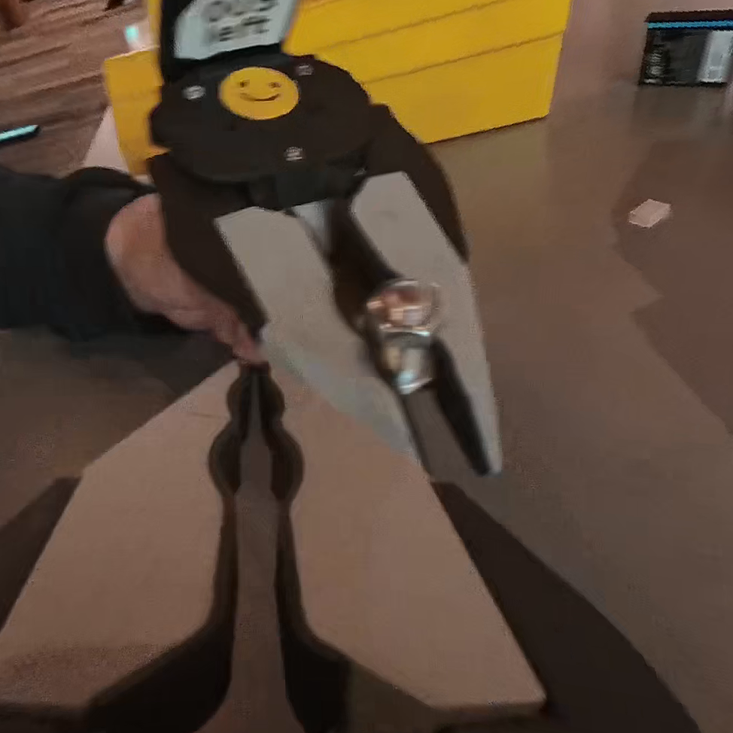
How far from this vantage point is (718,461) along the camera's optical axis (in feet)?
0.788

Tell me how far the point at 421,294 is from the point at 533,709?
10.4 centimetres

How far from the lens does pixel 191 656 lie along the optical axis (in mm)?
64

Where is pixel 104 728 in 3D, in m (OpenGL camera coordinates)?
(-0.027, -0.037, -0.055)

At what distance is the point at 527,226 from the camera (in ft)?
1.186

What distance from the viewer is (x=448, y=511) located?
0.093m

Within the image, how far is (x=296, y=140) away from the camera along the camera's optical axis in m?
0.204

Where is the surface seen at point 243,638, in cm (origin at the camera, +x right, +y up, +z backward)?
(-4.4, -9.6, -20.1)

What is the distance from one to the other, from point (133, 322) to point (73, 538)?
26.6cm

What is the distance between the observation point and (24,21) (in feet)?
15.319

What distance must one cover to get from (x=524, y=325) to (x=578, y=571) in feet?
0.414

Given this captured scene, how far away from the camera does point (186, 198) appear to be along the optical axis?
18.9 centimetres

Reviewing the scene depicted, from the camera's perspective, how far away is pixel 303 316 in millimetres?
174

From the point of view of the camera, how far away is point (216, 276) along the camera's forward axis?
175mm

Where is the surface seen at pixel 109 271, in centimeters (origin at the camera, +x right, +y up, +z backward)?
(-12.8, 4.7, -28.6)
